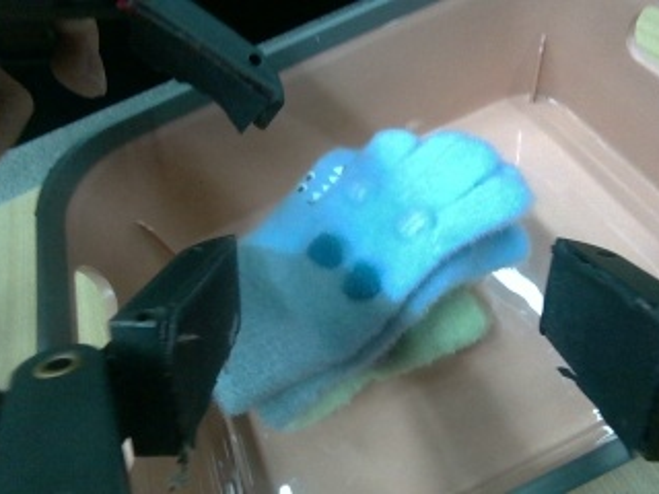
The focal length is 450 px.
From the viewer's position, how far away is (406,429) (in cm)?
18.6

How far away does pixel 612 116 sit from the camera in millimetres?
220

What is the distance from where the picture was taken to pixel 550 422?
0.173 meters

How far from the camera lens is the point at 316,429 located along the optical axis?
0.195 m

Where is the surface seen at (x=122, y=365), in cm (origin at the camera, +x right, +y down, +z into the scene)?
(-3.0, 1.7, 6.5)

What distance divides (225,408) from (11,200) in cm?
28.8

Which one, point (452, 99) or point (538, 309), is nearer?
point (538, 309)

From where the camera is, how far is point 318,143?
0.244m

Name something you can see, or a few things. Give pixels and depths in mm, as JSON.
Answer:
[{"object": "sock", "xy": [375, 278], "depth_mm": 148}, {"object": "bin", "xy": [631, 194], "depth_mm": 214}]

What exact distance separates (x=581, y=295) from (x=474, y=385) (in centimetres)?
11.9

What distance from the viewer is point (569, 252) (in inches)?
3.34

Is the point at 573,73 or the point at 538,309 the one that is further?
the point at 573,73

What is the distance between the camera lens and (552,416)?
0.174 meters

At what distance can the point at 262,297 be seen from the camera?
15.4 centimetres

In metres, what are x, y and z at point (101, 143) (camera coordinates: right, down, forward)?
(-0.101, -0.046, 0.202)

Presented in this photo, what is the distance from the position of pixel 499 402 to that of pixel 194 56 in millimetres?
168

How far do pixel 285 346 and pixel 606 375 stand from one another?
91mm
